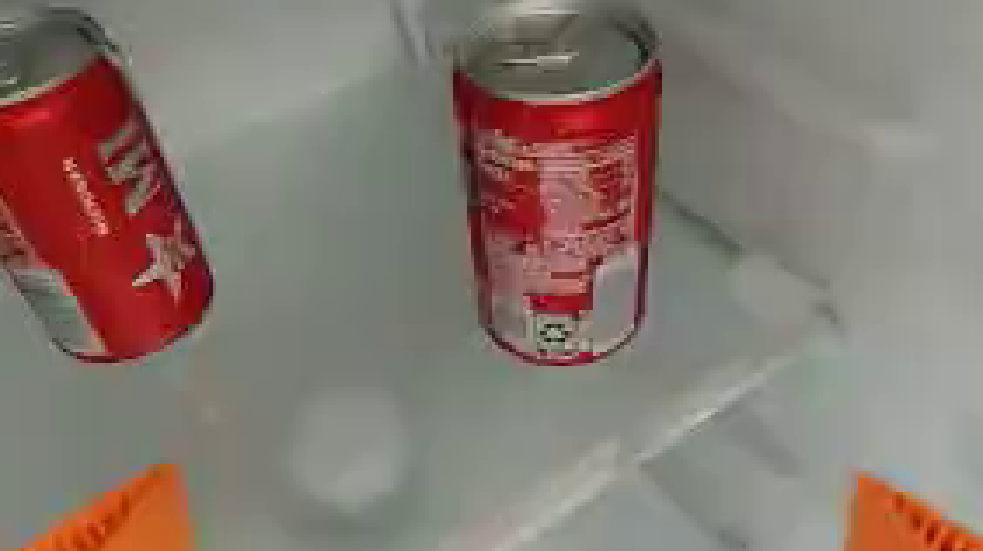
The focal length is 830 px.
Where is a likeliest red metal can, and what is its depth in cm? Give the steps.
Location: (559, 78)
Edge pixels: (465, 181), (653, 181)
Span in the image = 653 - 465 = 188 px
Real span: about 5.2 cm
Distance from the camera = focal length * real span / span in the image = 830 * 5.2 / 188 = 23.0 cm
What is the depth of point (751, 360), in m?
0.274
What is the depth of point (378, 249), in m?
0.327
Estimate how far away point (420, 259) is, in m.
0.322
